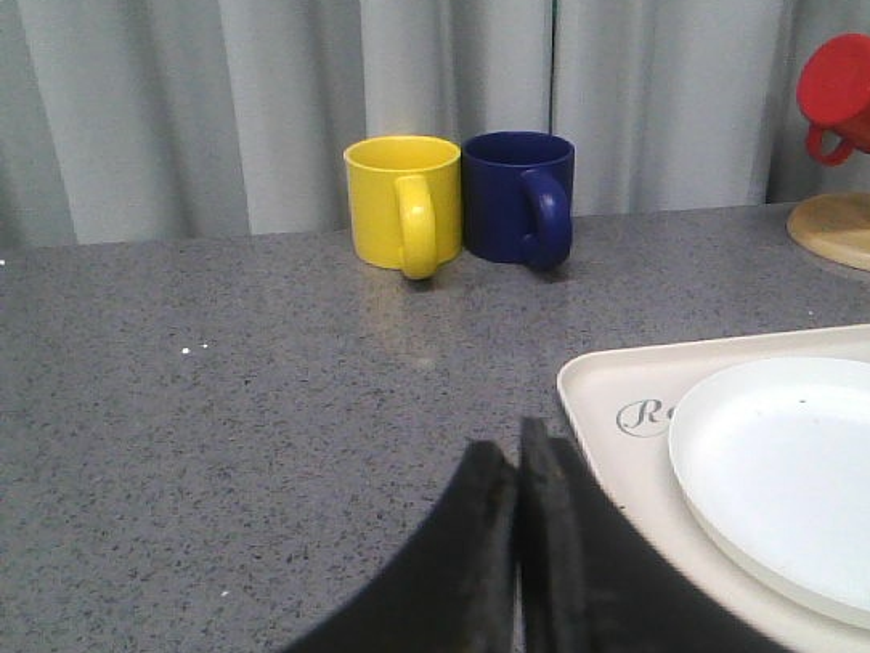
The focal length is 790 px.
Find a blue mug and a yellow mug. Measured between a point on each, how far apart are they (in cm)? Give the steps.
Blue mug: pixel (516, 172), depth ≈ 57.3 cm
Yellow mug: pixel (402, 175), depth ≈ 56.4 cm
Difference in the image plane ≈ 8.2 cm
Depth difference = 57.3 - 56.4 = 0.9 cm
Total distance = sqrt(difference in the image plane^2 + depth difference^2) = sqrt(8.2^2 + 0.9^2) = 8.2 cm
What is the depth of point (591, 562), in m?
0.081
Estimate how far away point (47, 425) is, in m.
0.433
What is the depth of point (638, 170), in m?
0.701
